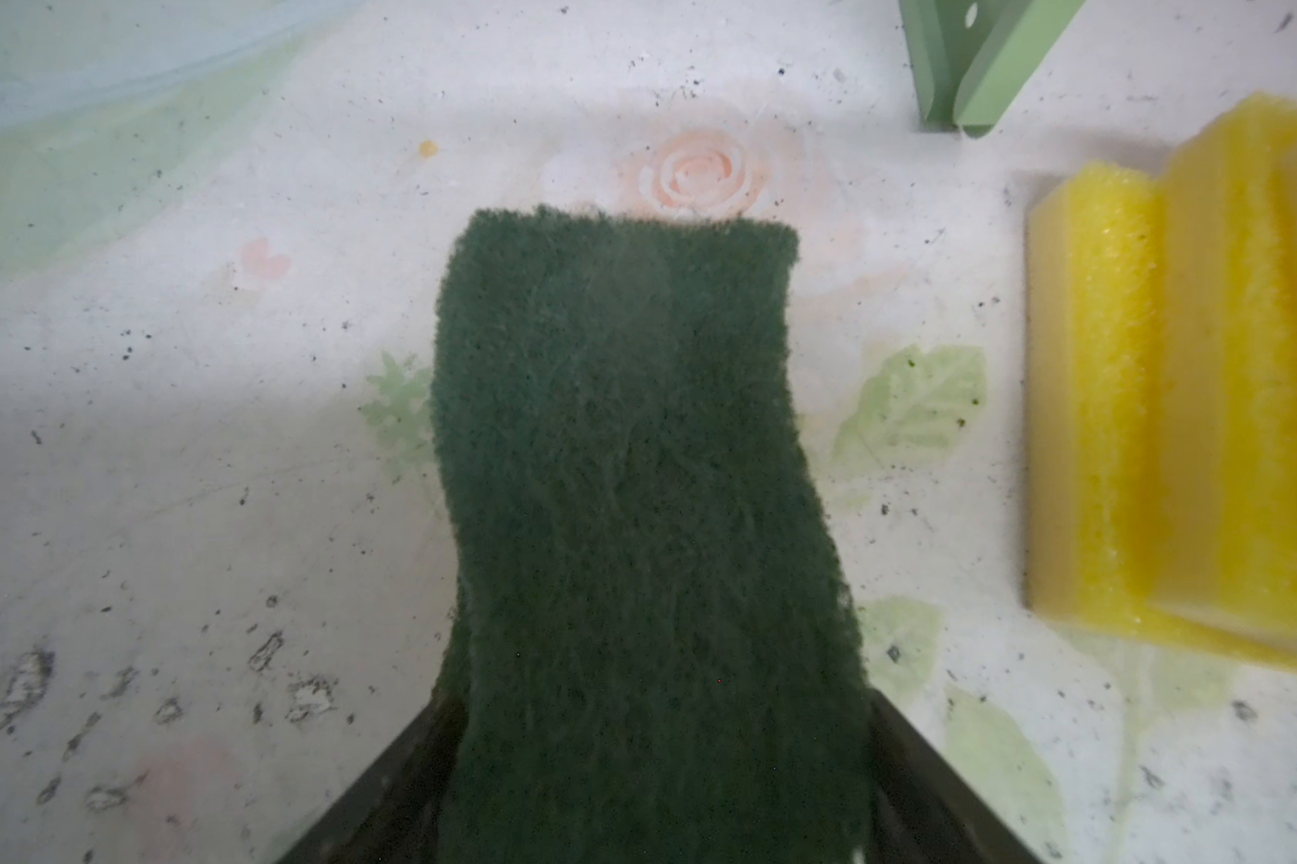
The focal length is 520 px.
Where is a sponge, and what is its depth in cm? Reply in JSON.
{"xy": [1251, 574], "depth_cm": 9.6}
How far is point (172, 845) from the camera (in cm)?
11.8
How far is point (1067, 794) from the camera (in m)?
0.123
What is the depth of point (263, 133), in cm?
17.0
